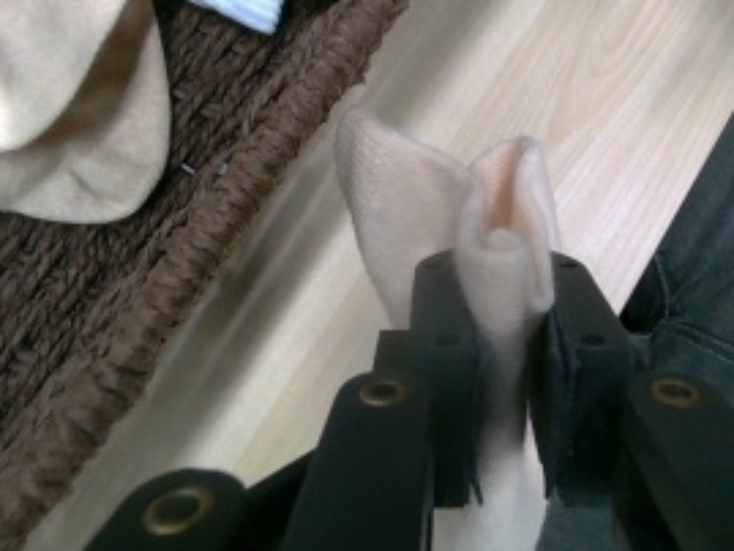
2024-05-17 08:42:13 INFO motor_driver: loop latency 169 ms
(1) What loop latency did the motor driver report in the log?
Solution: 169 ms
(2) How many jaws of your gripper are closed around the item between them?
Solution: Two
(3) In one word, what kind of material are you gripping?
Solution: Fabric
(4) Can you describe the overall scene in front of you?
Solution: A black gripper is pinching a pale pinkish piece of knitted fabric above a light wood-grain surface. To the left is a dark brown woven basket or tray with beige fabric and a bit of light blue ribbed fabric in it. Dark denim-like fabric is visible along the right side.
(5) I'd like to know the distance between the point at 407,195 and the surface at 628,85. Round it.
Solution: 7 in or so.
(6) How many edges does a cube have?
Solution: A cube has 12 edges.
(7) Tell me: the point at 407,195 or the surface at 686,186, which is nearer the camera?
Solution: Looks like the point at 407,195.
